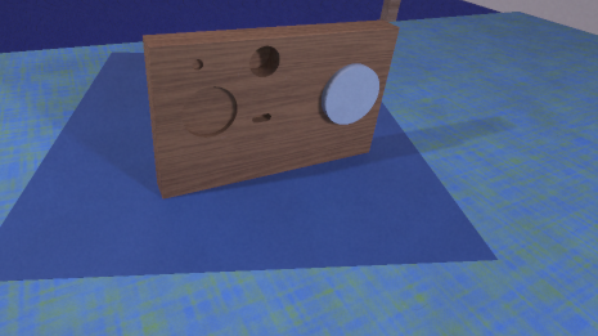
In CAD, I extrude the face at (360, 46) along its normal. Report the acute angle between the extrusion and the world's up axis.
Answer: 90 deg.
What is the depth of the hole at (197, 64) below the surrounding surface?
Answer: 0.4 cm.
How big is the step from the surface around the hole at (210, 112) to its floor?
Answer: 0.5 cm.
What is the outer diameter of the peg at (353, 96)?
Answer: 5.2 cm.
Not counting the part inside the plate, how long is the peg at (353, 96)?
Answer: 0.7 cm.
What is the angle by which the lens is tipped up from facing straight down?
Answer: 54 deg.
